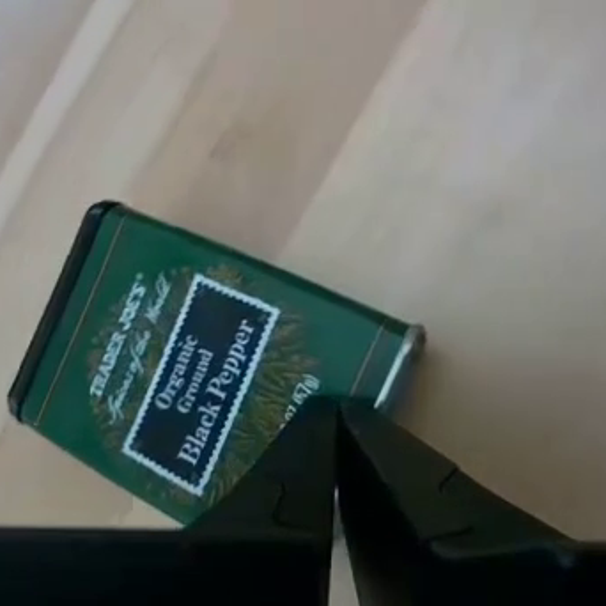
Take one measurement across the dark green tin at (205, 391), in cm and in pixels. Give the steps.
Physical size ≈ 5.5 cm
Edge pixels: (158, 508), (259, 262)
Size in the image = √((259 - 158)² + (508 - 262)²) = 266 px
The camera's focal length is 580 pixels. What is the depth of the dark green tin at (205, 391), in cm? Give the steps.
Depth = focal length · physical size / size in the image = 580 · 5.5 / 266 = 12.0 cm
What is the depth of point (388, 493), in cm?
6.8
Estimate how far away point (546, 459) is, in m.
0.13
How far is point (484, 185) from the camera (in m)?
0.14
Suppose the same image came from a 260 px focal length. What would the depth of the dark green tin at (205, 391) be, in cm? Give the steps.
Depth = focal length · physical size / size in the image = 260 · 5.5 / 266 = 5.4 cm
